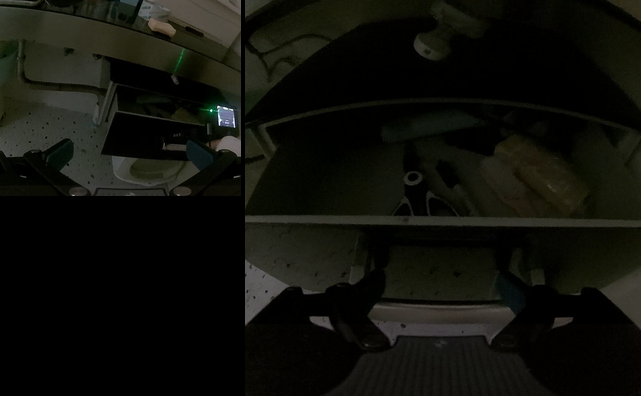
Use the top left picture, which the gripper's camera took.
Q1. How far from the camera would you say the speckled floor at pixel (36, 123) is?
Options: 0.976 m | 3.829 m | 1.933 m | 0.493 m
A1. 0.976 m

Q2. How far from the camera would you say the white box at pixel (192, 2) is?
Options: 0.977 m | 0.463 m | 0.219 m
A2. 0.463 m

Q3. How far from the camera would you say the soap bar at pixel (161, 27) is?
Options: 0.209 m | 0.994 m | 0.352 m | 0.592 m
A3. 0.352 m

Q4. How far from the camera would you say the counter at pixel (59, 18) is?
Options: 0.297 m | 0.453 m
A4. 0.297 m

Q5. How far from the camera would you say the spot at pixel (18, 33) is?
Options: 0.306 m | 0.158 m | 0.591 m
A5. 0.306 m

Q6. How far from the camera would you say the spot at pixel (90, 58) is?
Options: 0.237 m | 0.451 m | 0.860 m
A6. 0.860 m

